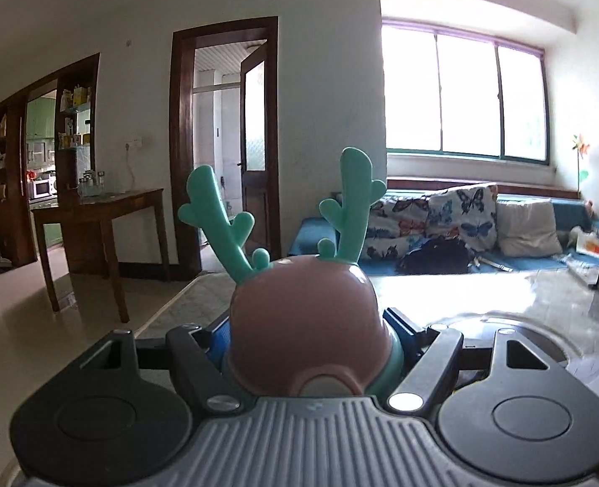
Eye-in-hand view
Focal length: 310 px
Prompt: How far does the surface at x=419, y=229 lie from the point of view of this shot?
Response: approx. 2.05 m

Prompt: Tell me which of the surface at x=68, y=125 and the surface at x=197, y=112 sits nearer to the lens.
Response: the surface at x=68, y=125

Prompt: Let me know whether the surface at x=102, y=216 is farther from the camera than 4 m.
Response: no

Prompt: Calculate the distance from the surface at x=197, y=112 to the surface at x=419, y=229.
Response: approx. 3.53 m

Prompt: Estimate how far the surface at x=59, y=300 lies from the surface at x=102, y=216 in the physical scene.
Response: approx. 1.17 m

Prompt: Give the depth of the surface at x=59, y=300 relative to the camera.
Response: approx. 2.10 m

